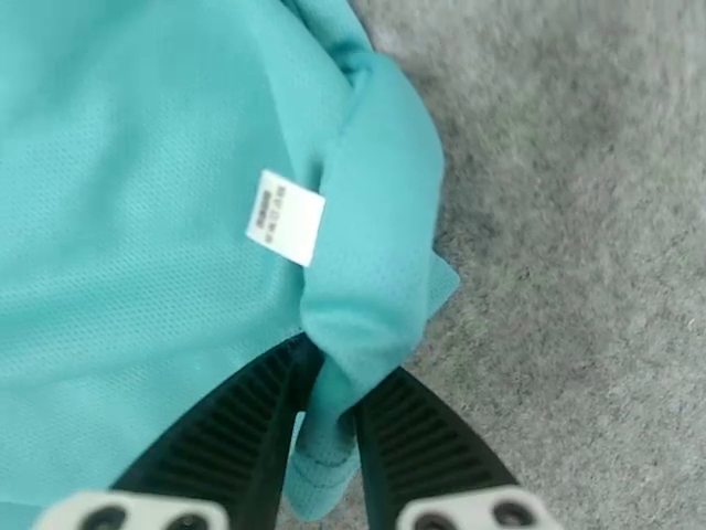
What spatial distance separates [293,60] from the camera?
121 millimetres

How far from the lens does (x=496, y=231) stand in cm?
16.6

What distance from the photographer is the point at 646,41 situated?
0.539ft

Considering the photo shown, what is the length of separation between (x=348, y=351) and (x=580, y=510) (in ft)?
0.53

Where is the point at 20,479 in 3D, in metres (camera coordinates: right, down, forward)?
(-0.094, 0.058, 0.135)

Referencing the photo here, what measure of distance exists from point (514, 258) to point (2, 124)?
0.15 metres

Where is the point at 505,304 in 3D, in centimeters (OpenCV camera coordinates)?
(5.0, 1.4, 17.5)

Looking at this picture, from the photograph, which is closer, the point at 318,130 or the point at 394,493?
the point at 394,493

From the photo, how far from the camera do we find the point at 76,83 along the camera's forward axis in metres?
0.12

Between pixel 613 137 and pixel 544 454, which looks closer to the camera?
pixel 613 137

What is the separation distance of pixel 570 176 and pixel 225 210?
0.11m

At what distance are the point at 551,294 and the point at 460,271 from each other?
0.04 metres

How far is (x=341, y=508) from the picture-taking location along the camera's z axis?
17.7 centimetres

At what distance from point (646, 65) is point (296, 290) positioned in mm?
138

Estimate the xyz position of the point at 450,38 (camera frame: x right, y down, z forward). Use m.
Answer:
(0.026, -0.067, 0.147)

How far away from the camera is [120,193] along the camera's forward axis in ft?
0.41

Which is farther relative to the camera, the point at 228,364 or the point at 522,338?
the point at 522,338

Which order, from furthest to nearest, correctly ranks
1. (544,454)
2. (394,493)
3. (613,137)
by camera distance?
(544,454)
(613,137)
(394,493)

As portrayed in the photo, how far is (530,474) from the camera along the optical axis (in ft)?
0.65

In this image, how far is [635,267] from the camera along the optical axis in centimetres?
18.6

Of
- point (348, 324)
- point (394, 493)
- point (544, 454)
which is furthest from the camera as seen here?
point (544, 454)

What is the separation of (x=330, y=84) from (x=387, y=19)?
3.6 cm

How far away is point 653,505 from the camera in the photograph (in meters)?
0.22
